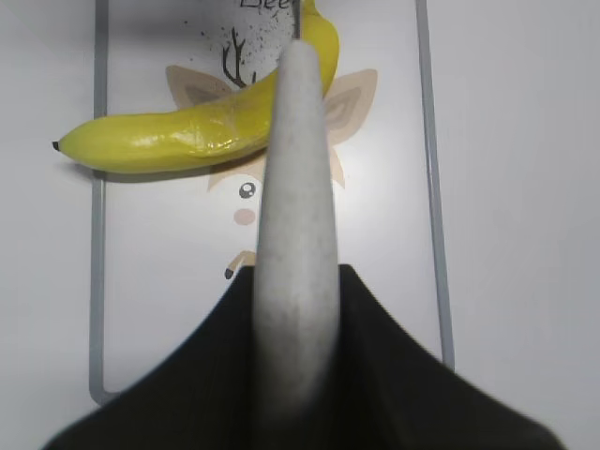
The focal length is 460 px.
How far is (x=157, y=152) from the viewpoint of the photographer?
263 millimetres

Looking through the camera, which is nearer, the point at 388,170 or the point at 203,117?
the point at 203,117

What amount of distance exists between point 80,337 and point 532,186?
30.5 centimetres

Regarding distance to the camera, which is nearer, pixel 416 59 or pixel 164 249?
pixel 164 249

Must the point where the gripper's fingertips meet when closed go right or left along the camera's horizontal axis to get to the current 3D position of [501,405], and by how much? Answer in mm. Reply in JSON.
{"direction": "right", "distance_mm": 29}

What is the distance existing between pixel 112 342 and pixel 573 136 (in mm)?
327

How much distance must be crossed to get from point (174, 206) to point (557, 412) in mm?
275

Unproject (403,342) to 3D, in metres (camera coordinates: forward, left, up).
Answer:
(0.083, -0.018, -0.024)

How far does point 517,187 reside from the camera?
1.020ft

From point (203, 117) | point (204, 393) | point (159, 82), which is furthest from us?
point (159, 82)

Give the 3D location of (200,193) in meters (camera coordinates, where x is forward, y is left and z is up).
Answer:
(0.290, 0.064, 0.009)

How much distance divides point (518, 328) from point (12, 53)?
368 mm

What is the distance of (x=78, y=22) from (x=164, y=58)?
0.197ft

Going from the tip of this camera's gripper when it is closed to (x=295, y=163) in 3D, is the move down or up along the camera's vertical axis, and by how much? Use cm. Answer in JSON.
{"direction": "up", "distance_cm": 3.5}

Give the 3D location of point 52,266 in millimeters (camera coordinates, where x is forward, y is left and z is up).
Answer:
(281, 151, -36)

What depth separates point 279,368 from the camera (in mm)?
83

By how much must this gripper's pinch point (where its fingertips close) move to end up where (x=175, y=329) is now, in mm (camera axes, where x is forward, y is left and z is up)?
(157, 75, -48)

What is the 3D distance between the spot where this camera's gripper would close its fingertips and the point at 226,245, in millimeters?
172

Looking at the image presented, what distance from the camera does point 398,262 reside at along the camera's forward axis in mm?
296

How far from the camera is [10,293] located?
277 mm

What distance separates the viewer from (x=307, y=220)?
3.73 inches

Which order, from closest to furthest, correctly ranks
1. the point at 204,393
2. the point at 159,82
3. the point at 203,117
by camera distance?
the point at 204,393, the point at 203,117, the point at 159,82

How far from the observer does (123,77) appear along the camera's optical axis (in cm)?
29.6

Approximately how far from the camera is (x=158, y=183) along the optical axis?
0.948 ft

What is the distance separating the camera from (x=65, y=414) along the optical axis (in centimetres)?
27.2
